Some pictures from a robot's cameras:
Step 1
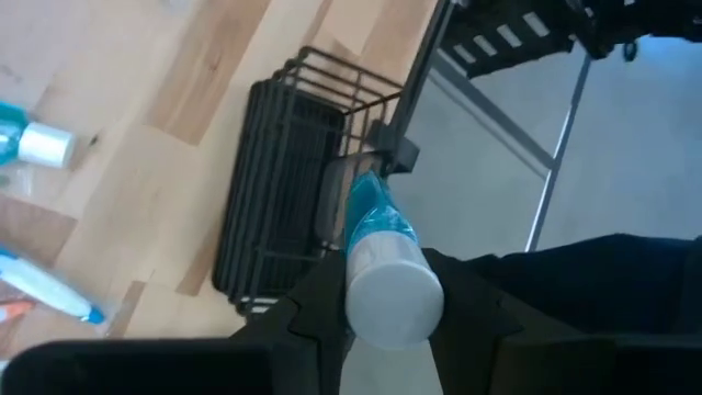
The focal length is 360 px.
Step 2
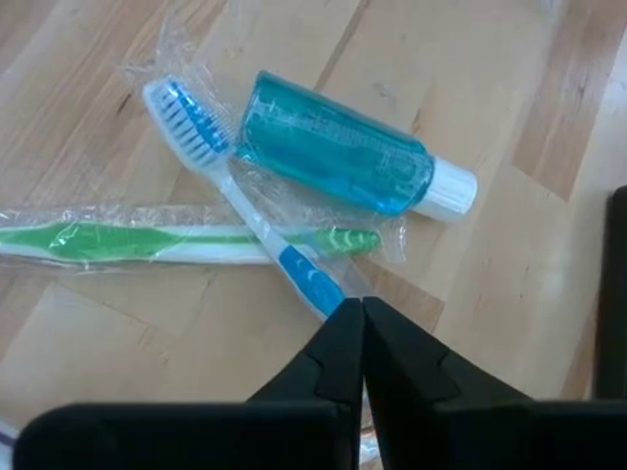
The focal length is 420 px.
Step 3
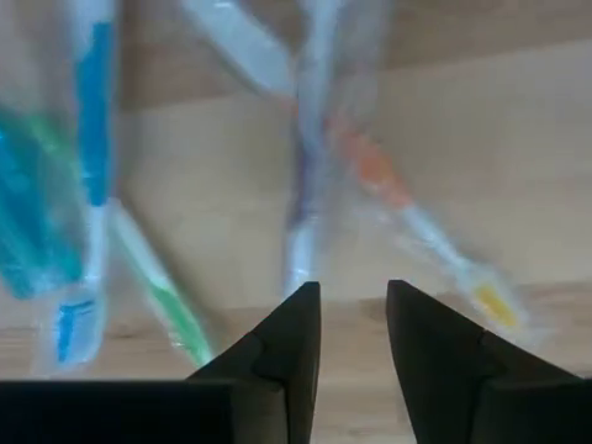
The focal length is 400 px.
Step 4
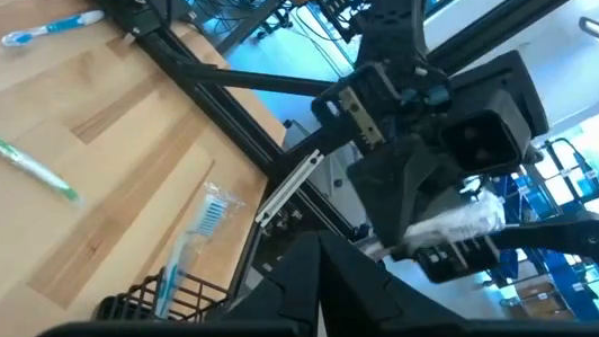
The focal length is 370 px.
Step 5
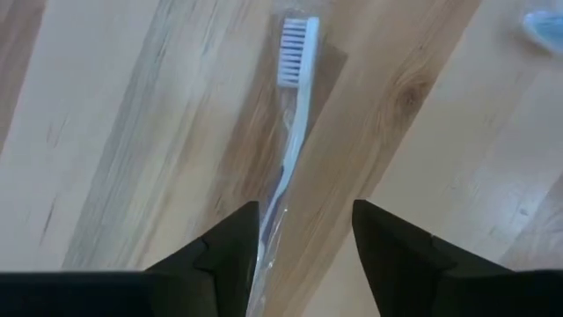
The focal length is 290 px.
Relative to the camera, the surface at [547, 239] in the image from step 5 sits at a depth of 6.3 inches.
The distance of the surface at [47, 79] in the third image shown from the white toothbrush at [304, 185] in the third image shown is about 3.9 inches.
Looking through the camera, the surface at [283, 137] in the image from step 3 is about 5.7 inches away.
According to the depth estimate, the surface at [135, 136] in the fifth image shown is 5.4 inches from the camera.
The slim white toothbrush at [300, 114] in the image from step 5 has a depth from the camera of 5.2 inches.
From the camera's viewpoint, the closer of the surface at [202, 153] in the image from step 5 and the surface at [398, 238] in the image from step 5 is the surface at [398, 238] in the image from step 5.
